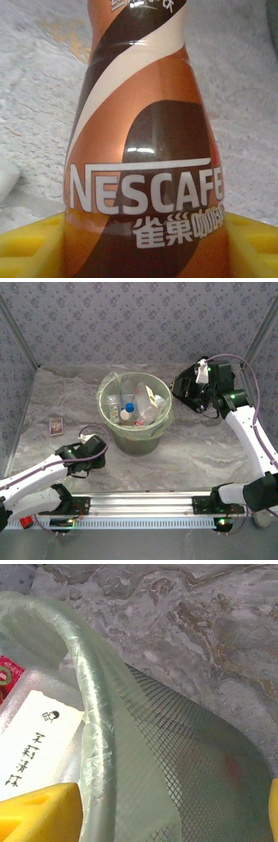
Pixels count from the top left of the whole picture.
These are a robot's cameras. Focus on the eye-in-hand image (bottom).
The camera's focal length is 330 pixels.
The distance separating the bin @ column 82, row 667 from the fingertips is 7.5 centimetres.
